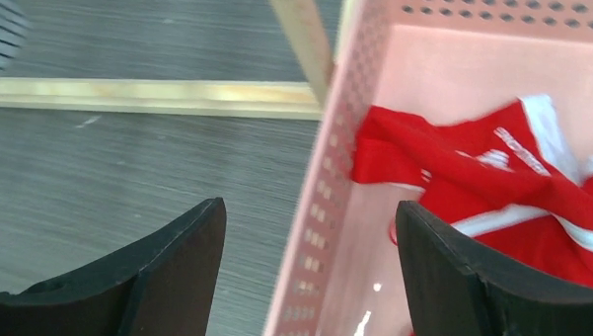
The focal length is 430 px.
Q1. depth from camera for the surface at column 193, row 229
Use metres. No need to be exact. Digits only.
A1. 0.11

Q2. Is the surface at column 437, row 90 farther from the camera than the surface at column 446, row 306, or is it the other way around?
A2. surface at column 437, row 90

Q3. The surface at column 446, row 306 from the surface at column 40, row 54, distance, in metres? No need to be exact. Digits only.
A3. 0.49

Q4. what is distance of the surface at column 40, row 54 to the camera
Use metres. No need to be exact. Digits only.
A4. 0.45

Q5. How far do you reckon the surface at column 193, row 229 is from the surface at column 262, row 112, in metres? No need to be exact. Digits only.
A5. 0.24

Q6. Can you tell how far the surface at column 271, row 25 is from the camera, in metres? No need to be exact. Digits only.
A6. 0.39

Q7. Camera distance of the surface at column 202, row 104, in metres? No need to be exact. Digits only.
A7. 0.36

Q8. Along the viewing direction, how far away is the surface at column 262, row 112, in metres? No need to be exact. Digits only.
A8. 0.35

